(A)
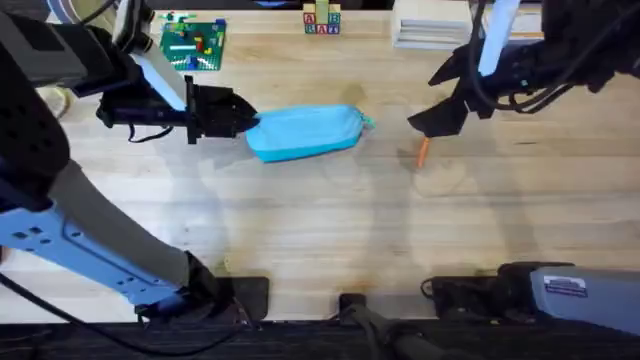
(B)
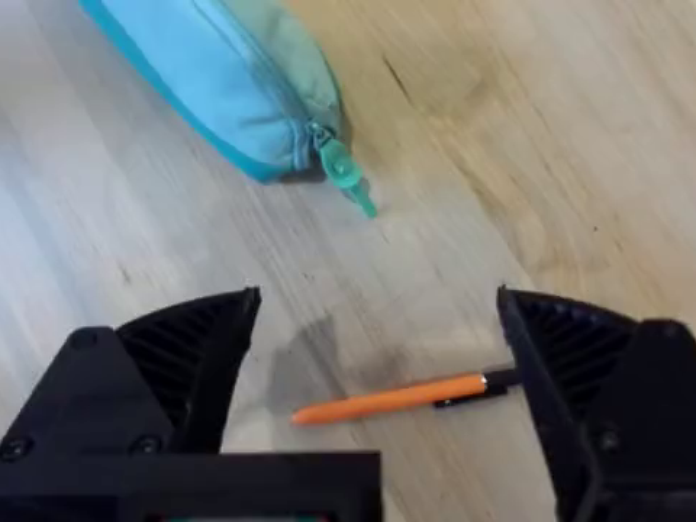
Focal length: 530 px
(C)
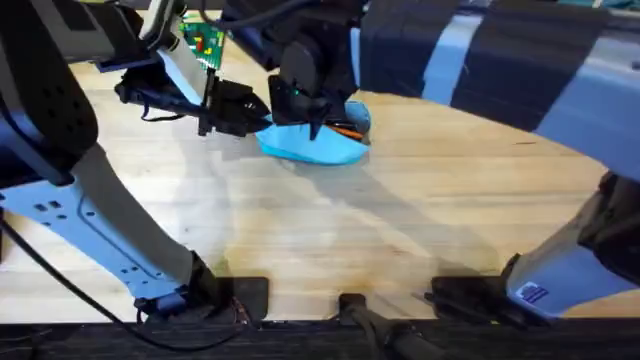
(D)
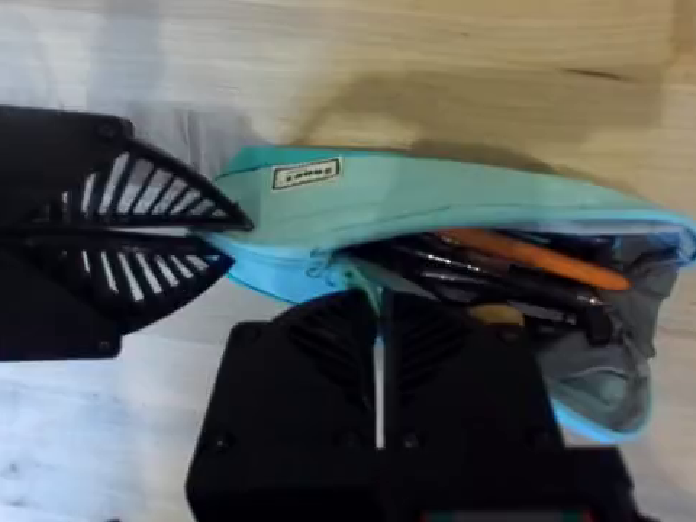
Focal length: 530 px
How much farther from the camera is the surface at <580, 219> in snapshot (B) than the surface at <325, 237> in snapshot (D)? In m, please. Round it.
0.10 m

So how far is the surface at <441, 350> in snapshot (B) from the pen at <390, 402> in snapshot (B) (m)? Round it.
0.04 m

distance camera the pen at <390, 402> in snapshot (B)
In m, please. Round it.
0.31 m

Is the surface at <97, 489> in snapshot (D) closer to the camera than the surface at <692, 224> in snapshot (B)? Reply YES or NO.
NO

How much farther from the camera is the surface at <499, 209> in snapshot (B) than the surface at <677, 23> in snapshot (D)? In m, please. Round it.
0.06 m

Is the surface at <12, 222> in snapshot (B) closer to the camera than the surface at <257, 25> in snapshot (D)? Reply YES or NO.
NO

